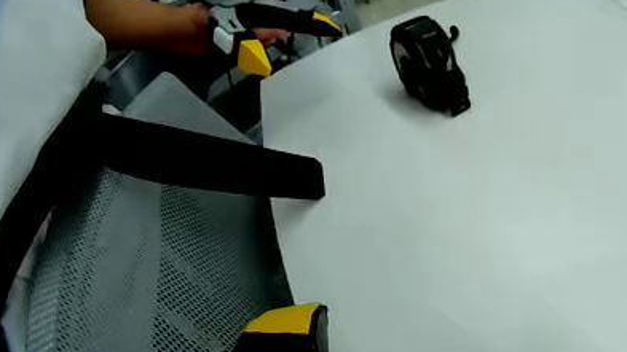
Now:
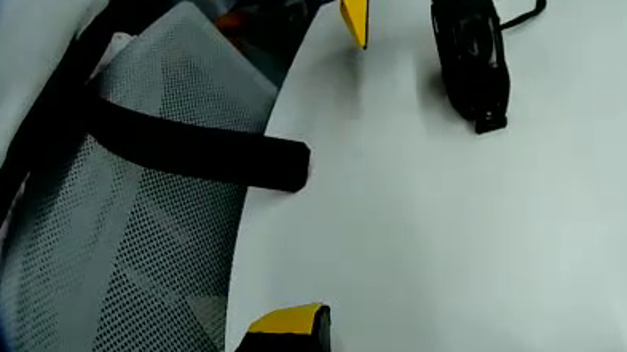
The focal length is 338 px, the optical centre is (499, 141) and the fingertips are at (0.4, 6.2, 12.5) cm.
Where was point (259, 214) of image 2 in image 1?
[292, 226]
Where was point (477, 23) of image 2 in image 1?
[435, 37]
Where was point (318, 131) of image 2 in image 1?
[323, 147]
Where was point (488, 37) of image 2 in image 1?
[444, 46]
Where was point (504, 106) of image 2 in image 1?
[466, 93]
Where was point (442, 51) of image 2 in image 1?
[404, 71]
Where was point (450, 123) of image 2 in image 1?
[429, 117]
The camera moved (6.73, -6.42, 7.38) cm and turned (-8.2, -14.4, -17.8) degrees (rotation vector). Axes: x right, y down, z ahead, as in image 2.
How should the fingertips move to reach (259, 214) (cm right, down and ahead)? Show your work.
Same point in image 1: (292, 226)
Lens distortion: too large to triangulate
Depth: about 20.0 cm
Right of the camera: about -17.7 cm
Down from the camera: about 5.4 cm
From the fingertips = (right, down, depth) - fingertips = (-17.7, 5.4, 20.0) - (0.4, 6.2, 12.5) = (-18.1, -0.8, 7.5) cm
If I closed now, would that point be between the fingertips? no
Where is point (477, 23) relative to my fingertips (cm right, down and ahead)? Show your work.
Same point in image 1: (435, 37)
Lens distortion: small
Corrected for the turn = (435, 37) rotated by (8.2, 14.4, 17.8) degrees = (563, -20)
Shift in x = 563 - 477 = 86 px
Pixels from centre = 563 - 499 = 64 px
Depth = (focal length * move right - pixels from centre * move ahead) / shift = (338 * 6.73 - 64 * 7.38) / 86 = (2274.74 - 472.32) / 86 = 1802.42 / 86 = 21.0 cm
Right of the camera: about -1.4 cm
Down from the camera: about -7.7 cm
From the fingertips = (right, down, depth) - fingertips = (-1.4, -7.7, 21.0) - (0.4, 6.2, 12.5) = (-1.8, -13.9, 8.5) cm
If I closed now, would that point be between the fingertips? no
